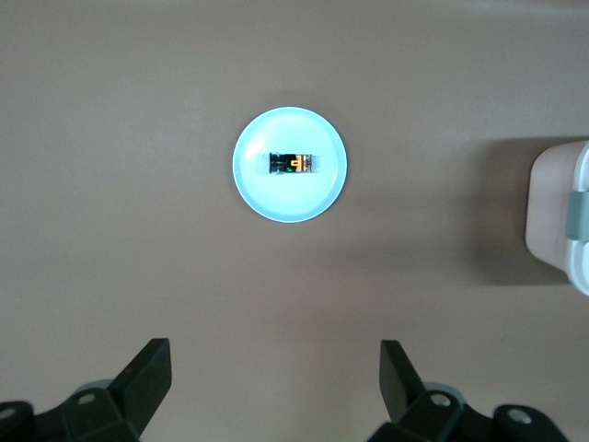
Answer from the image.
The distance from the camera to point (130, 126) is 23.1 inches.
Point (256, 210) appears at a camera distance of 23.3 inches.
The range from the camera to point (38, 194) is 23.8 inches.
